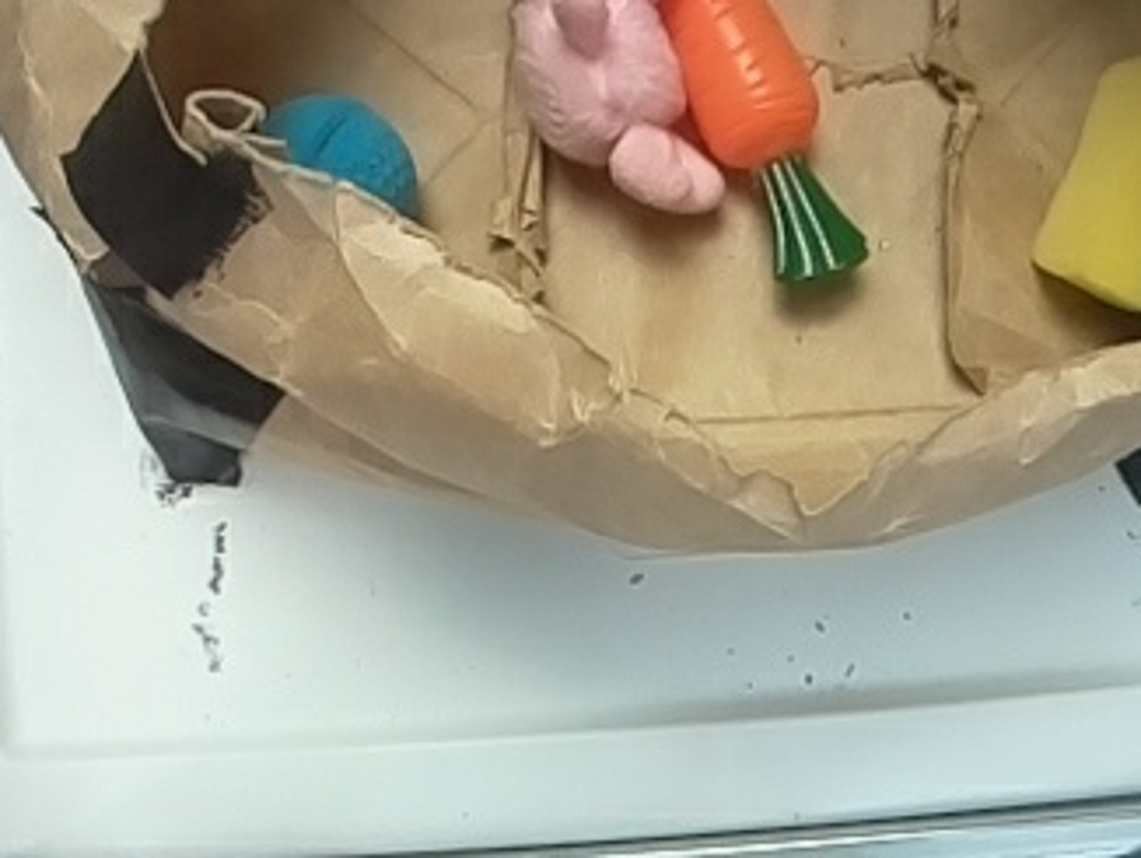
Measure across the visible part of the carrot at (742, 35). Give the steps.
Real size ≈ 2.5 cm
Edge pixels: (677, 57), (780, 24)
Size in pixels = √((780 - 677)² + (57 - 24)²) = 108 px
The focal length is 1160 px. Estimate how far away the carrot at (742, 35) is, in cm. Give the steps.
Distance from the camera = focal length × real size / size in pixels = 1160 × 2.5 / 108 = 26.9 cm
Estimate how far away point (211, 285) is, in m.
0.175
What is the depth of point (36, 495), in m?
0.284
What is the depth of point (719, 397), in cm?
28.3
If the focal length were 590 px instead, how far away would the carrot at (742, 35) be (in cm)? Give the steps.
Distance from the camera = focal length × real size / size in pixels = 590 × 2.5 / 108 = 13.7 cm
